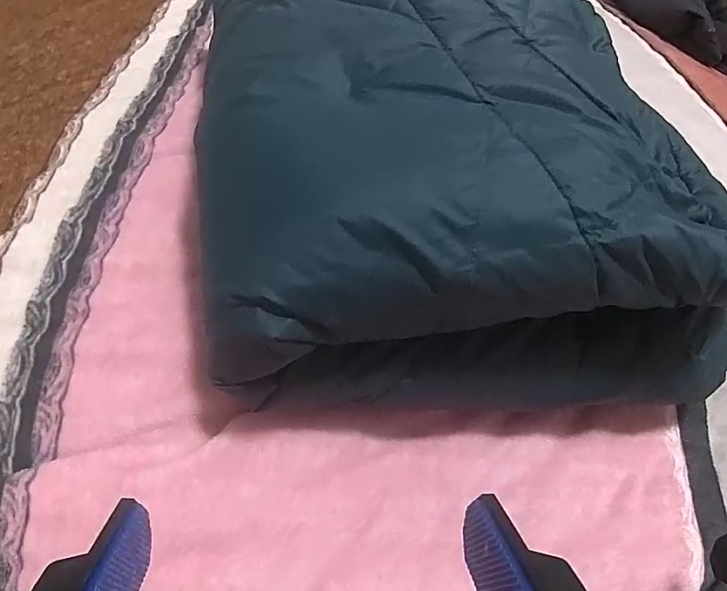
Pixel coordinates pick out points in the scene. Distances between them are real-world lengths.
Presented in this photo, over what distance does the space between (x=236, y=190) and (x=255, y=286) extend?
0.170 ft

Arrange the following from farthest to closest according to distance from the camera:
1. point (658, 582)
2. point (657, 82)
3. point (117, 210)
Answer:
point (657, 82) → point (117, 210) → point (658, 582)

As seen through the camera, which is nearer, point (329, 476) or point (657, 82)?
point (329, 476)

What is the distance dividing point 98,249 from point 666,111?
2.313ft

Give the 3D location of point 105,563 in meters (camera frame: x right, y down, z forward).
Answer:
(-0.046, 0.047, 0.079)

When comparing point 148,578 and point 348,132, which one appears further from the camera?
point 348,132

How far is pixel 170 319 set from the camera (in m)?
0.256

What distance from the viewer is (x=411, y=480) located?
23.7 cm

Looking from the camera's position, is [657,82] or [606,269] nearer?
[606,269]

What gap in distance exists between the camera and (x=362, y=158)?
0.220 metres

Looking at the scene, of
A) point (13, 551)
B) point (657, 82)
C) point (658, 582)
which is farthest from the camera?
point (657, 82)

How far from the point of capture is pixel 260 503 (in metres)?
0.214

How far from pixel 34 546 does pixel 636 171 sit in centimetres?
30.2

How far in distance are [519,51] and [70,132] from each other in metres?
0.302

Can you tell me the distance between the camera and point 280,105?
24.2 centimetres

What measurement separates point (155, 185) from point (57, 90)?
6.98 inches

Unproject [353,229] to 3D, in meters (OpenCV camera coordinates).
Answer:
(-0.004, -0.025, 0.205)

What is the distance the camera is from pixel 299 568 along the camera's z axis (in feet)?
0.658

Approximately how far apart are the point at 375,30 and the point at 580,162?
0.397 feet

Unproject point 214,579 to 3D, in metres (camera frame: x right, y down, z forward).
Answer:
(-0.059, 0.114, 0.190)

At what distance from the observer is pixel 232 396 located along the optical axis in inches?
9.25

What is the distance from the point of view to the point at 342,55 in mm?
250

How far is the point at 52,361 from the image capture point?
0.230 m
